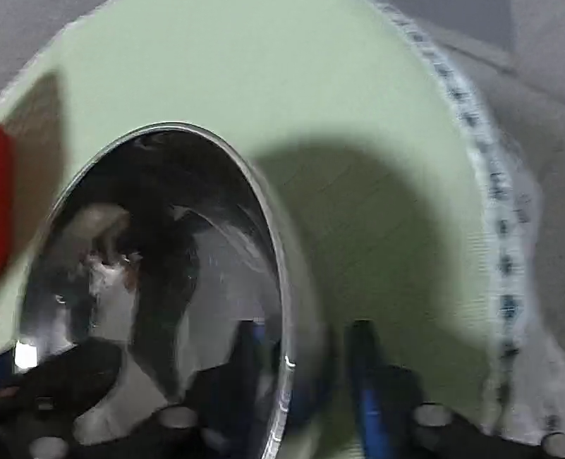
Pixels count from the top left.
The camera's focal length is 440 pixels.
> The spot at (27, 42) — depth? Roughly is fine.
approx. 1.13m
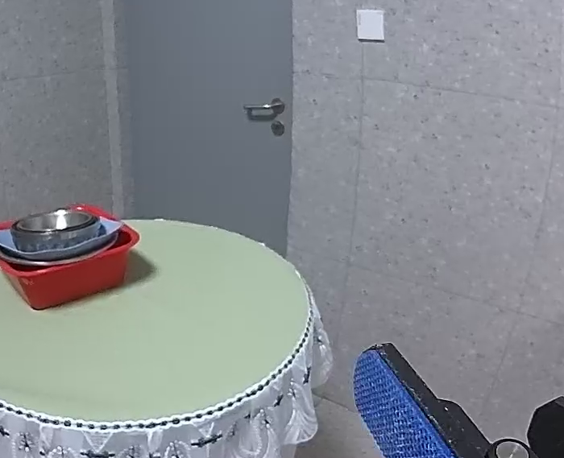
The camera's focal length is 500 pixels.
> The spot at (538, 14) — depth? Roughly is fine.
approx. 1.06m
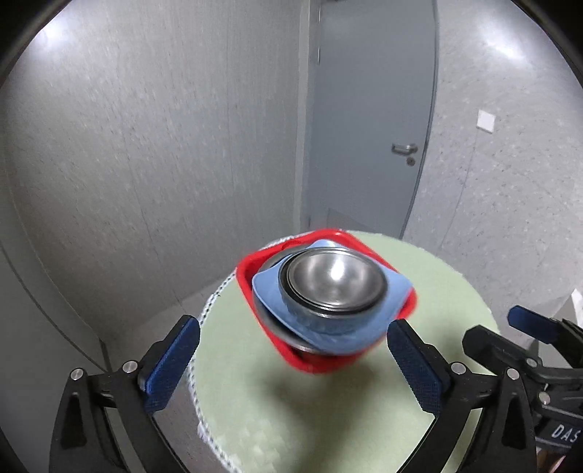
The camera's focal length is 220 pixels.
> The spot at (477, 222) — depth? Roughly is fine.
approx. 0.78m
